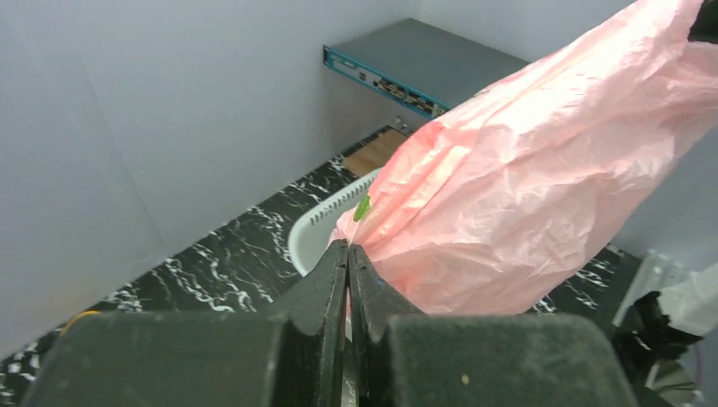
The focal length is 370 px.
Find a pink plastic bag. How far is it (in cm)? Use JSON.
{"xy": [510, 188], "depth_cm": 15.2}
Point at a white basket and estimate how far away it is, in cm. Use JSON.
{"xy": [310, 232], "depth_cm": 67.5}
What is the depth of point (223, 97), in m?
0.662
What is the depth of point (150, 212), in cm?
67.5
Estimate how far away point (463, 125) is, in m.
0.152
